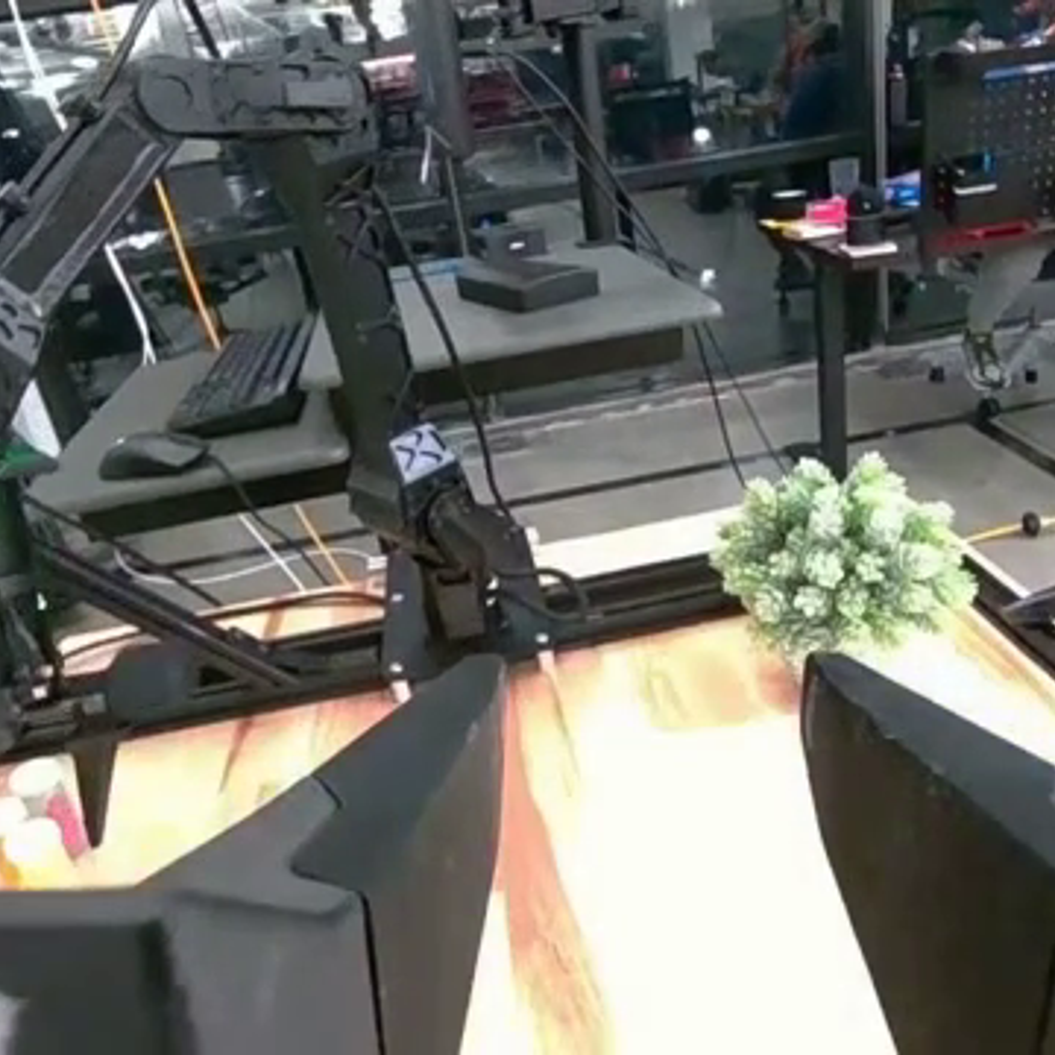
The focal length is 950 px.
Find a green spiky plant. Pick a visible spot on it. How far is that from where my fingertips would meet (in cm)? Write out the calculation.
Where the fingertips would meet: at (669, 686), depth ≈ 10.9 cm
Green spiky plant: at (845, 575), depth ≈ 54.5 cm
Forward = object depth - fingertip depth = 54.5 - 10.9 = 43.6 cm
Right of the fingertips ≈ 14.3 cm
Down from the fingertips ≈ 1.1 cm
Total distance = sqrt(forward^2 + right^2 + down^2) = sqrt(43.6^2 + 14.3^2 + 1.1^2) = 45.9 cm
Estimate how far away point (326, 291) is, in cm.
57.7
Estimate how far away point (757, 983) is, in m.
0.427
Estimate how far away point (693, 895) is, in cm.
47.9
